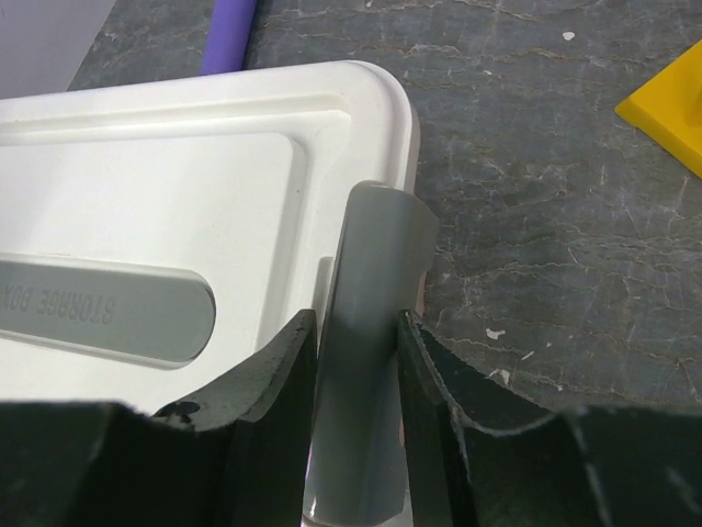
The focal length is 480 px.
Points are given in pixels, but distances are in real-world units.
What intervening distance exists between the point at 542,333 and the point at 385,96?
17.5 centimetres

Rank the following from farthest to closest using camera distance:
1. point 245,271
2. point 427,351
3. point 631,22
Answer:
point 631,22 > point 245,271 > point 427,351

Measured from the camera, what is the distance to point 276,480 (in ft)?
0.257

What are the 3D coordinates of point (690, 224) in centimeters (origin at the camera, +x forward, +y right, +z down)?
(25.5, 18.7, -2.1)

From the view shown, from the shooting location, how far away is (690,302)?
24.6 cm

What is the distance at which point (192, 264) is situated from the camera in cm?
18.1

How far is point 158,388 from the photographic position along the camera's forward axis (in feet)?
0.570

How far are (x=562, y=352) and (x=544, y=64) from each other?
7.41 inches

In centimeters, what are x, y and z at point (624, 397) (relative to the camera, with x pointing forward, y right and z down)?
(24.7, 14.6, 7.2)

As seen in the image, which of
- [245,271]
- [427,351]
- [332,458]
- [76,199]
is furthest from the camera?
[76,199]

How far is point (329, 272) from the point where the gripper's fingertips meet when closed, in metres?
0.017

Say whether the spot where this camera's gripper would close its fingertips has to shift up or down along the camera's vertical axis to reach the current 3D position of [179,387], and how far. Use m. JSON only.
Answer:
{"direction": "down", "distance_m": 0.027}

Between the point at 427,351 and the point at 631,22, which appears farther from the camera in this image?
the point at 631,22

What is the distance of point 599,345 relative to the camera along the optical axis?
10.16 inches

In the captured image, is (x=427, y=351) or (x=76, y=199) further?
(x=76, y=199)

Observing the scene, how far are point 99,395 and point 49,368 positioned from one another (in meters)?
0.031

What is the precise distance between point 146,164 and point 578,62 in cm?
26.9

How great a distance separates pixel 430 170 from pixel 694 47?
0.538 ft

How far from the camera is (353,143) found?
6.46 inches

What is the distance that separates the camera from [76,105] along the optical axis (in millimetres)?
227

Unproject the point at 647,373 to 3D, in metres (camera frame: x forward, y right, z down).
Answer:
(0.246, 0.157, 0.058)

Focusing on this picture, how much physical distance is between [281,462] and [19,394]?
0.572ft

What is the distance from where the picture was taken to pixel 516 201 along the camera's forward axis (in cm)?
29.5

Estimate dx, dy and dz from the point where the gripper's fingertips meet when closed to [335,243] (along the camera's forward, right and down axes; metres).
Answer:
(0.005, -0.007, -0.024)

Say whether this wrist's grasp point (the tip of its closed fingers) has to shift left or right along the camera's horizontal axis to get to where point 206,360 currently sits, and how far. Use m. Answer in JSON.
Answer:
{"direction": "left", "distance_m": 0.053}

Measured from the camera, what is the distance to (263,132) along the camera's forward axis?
0.188 metres

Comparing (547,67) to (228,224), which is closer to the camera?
(228,224)
